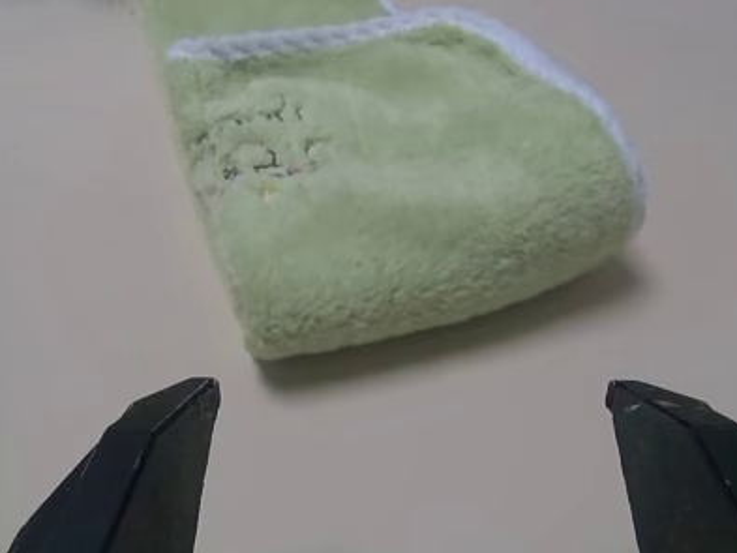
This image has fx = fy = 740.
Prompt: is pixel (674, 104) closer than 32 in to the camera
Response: yes

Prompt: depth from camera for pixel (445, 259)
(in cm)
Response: about 17.0 cm

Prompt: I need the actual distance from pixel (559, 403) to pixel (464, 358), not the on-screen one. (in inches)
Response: about 1.1 in

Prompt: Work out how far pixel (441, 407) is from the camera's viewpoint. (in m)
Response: about 0.199 m

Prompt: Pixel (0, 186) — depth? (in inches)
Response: about 10.0 in

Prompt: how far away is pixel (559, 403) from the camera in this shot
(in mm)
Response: about 204 mm

